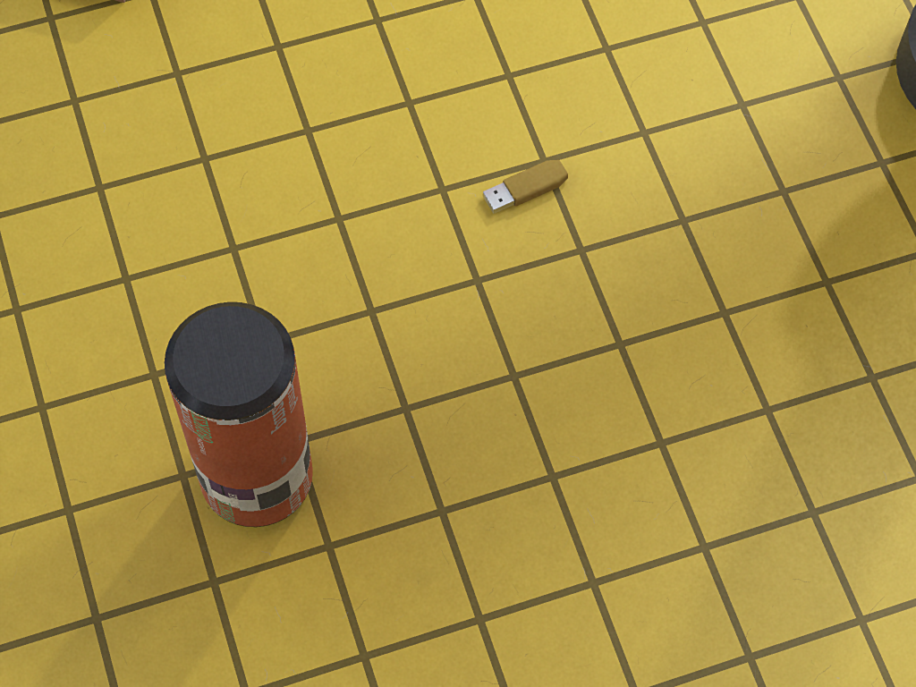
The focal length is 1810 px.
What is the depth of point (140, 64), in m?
0.955
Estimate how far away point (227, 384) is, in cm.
72.9
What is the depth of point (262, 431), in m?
0.746
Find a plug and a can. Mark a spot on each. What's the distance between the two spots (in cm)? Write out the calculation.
Plug: pixel (526, 185), depth ≈ 91.7 cm
Can: pixel (241, 411), depth ≈ 72.6 cm
Difference in the image plane ≈ 16.2 cm
Depth difference = 91.7 - 72.6 = 19.1 cm
Straight-line distance = √(difference in the image plane² + depth difference²) = √(16.2² + 19.1²) = 25.0 cm
